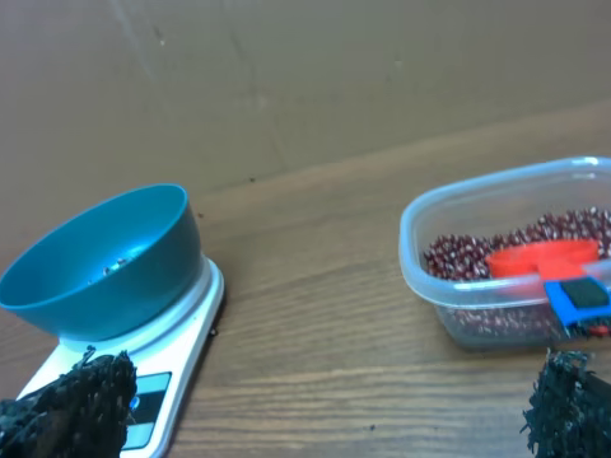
**How far does the white scale near (162, 345) sit from the gripper fingertips?**
11.3 inches

**Sideways move to line up with the bowl near (115, 271), please.**
Left 6.3 inches

**For alignment with the orange scoop near (518, 261), what lateral step should the arm take?**
Right 4.6 inches

